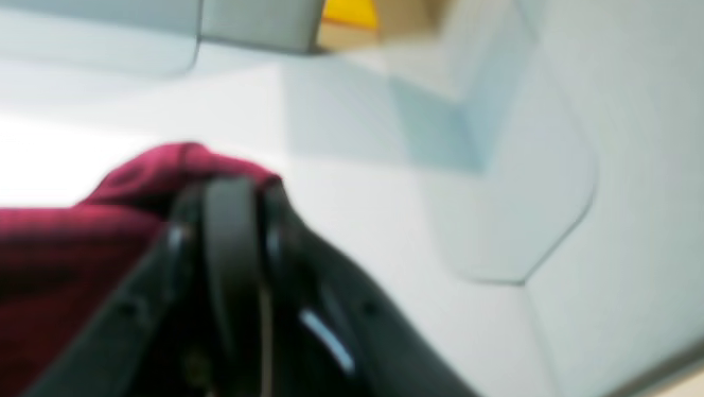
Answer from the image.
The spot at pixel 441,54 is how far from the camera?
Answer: Around 0.596 meters
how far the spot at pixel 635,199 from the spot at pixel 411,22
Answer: Around 0.350 meters
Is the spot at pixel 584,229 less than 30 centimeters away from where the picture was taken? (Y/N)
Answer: N
